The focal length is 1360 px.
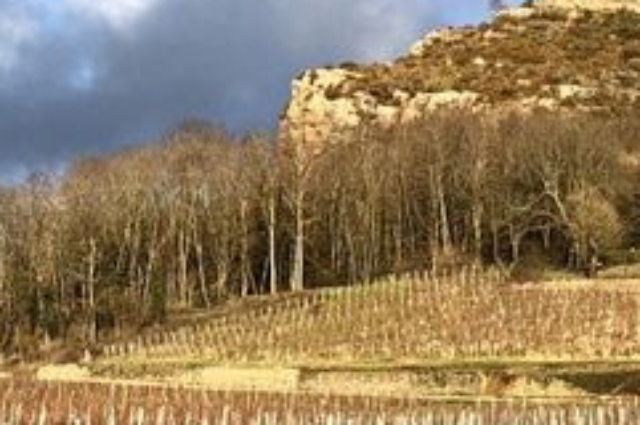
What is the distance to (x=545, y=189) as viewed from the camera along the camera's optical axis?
75.9m

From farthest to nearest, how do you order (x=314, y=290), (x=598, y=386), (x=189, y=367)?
(x=314, y=290), (x=189, y=367), (x=598, y=386)

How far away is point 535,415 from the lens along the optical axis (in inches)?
1382

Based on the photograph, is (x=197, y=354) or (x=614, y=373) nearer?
(x=614, y=373)

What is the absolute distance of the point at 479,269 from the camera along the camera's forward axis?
73.6 m

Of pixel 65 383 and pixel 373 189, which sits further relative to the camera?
pixel 373 189

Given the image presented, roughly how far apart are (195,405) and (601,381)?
46.1 ft

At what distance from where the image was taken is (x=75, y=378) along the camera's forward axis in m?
52.1

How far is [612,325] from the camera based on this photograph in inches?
2140

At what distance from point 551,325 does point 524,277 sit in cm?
1586

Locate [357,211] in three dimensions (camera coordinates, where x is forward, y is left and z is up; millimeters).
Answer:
(79100, -2111, 83)

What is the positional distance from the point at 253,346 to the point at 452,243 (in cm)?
2522

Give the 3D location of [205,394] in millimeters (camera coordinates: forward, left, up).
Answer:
(40484, 3400, -5392)

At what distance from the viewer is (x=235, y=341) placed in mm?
59890

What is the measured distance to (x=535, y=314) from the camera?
57.5 m

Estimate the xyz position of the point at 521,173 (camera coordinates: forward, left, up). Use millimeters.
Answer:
(78977, -11489, 2224)

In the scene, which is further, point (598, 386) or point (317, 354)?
point (317, 354)

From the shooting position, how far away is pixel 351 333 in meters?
58.7

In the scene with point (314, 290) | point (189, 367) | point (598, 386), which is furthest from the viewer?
point (314, 290)

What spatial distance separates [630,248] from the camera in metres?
77.5

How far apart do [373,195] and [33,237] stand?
19.7 metres

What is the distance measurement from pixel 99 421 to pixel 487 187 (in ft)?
158

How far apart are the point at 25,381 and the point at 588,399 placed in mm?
20165
